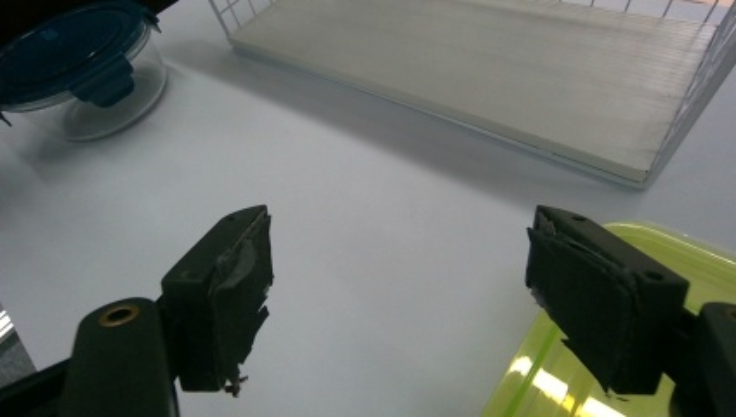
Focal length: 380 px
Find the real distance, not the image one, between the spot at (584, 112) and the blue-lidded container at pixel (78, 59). ~39.0 cm
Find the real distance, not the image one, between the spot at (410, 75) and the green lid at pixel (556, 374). ~22.5 cm
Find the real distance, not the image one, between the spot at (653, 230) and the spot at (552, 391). ~10.2 cm
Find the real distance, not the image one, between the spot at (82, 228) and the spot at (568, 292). ~33.6 cm
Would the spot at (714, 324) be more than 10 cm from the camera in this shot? nope
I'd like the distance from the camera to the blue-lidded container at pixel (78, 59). ~31.0 cm
